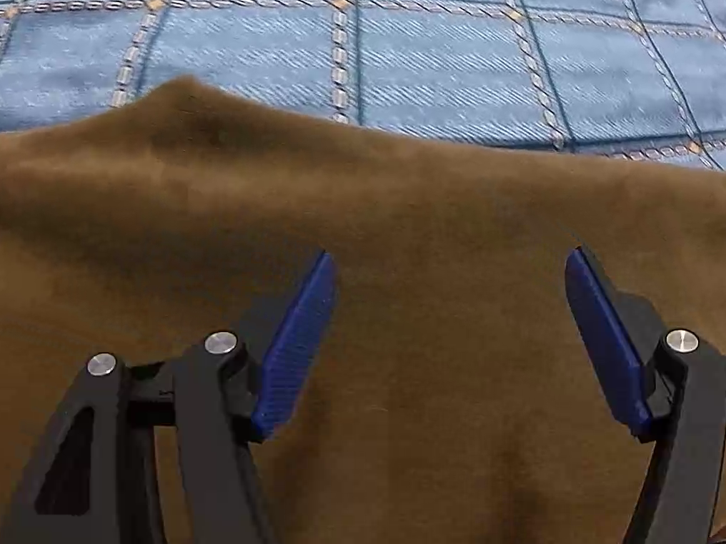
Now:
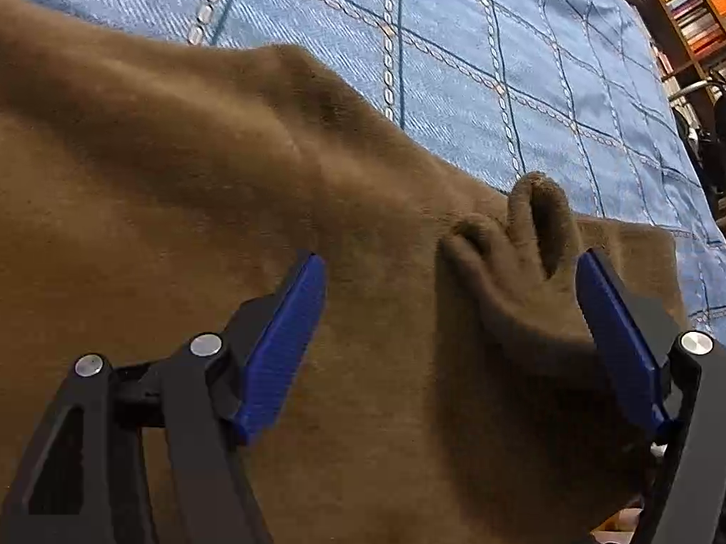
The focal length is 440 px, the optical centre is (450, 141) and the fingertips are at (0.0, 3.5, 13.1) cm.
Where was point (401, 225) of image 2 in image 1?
[296, 237]
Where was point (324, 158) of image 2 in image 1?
[201, 186]
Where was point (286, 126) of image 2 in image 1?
[167, 165]
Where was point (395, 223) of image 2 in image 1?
[288, 235]
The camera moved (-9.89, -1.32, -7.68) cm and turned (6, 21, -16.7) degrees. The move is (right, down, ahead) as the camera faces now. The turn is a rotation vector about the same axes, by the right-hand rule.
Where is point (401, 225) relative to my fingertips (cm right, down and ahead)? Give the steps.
Same point in image 1: (296, 237)
Lens distortion: small
Without the rotation = (296, 237) rotated by (-6, -21, 16.7) degrees = (33, 227)
Shift in x = 33 − 401 = -368 px
Pixels from centre = 33 − 450 = -417 px
Depth = (focal length × move right − pixels from centre × move ahead) ÷ shift = (440 × (-9.89) − (-417) × (-7.68)) ÷ (-368) = (-4351.6 − 3202.56) ÷ (-368) = -7554.16 ÷ (-368) = 20.5 cm
Right of the camera = (x − centre x) × depth ÷ focal length = (401 − 450) × 20.5 ÷ 440 = -2.3 cm
Down from the camera = (y − centre y) × depth ÷ focal length = (225 − 141) × 20.5 ÷ 440 = 3.9 cm
Offset = (right, down, depth) − fingertips = (-2.3, 3.9, 20.5) − (0.0, 3.5, 13.1) = (-2.3, 0.4, 7.4) cm
Between the fingers? no
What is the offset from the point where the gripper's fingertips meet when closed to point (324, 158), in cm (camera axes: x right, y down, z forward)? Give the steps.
Same point in image 1: (201, 186)
Lens distortion: too large to triangulate
Estimated depth ≈ 18.6 cm
Right of the camera ≈ -5.5 cm
Down from the camera ≈ 0.7 cm
Offset = (right, down, depth) − fingertips = (-5.5, 0.7, 18.6) − (0.0, 3.5, 13.1) = (-5.5, -2.8, 5.5) cm
Between the fingers? no
